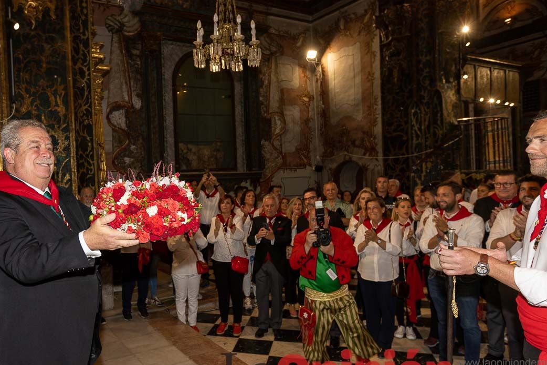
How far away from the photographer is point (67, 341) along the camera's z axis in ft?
6.54

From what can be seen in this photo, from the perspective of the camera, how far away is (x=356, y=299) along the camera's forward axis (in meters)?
6.00

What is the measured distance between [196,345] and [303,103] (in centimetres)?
1073

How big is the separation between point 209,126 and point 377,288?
9.00m

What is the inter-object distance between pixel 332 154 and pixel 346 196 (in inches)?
176

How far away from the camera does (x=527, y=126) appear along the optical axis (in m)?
14.2

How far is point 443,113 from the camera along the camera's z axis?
9.53 meters

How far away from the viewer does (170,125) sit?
11.6 m

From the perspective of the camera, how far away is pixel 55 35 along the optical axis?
5.21 m

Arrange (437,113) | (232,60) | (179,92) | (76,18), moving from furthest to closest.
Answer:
(179,92) → (437,113) → (232,60) → (76,18)

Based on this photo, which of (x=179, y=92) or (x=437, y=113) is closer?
(x=437, y=113)

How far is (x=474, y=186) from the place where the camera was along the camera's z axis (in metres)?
8.93

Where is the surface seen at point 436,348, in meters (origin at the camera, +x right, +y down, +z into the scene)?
(2.01, 2.05, 4.69)

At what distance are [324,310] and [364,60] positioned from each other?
9807 millimetres

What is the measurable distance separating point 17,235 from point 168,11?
10.7 metres

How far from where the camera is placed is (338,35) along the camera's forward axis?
1299cm

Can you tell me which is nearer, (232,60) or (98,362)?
(98,362)

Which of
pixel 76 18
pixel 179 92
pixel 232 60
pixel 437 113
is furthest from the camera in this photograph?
pixel 179 92

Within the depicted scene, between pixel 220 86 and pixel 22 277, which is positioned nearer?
pixel 22 277

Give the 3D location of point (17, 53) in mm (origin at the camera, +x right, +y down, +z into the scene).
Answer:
(-3263, -1635, 5011)

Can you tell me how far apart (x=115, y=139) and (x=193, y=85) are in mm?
3038

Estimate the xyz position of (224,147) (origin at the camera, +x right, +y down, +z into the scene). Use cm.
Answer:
(-158, -111, 1256)

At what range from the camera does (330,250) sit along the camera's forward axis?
3.95m
